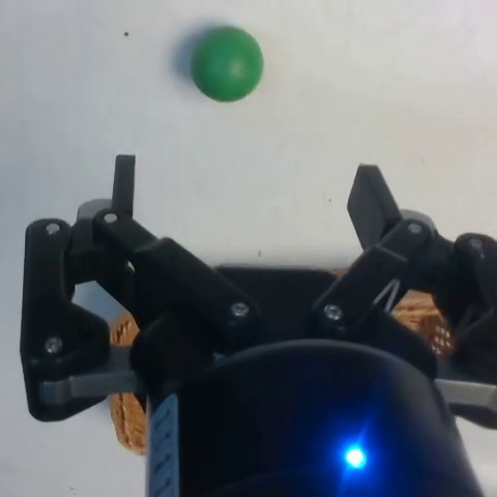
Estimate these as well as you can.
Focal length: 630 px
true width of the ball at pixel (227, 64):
4.3 centimetres
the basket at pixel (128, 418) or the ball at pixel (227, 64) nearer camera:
the ball
